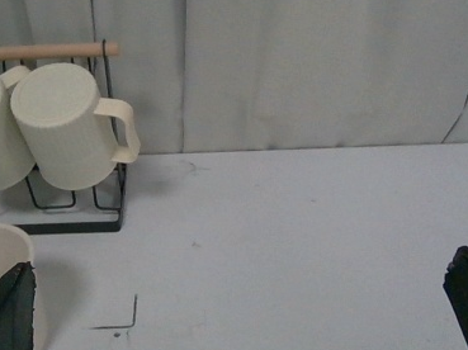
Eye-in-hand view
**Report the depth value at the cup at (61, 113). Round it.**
approximately 41 cm

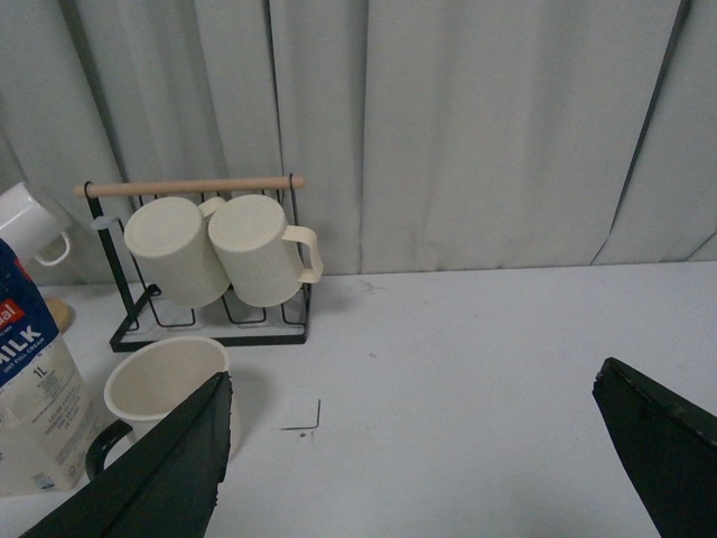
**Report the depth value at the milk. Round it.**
approximately 33 cm

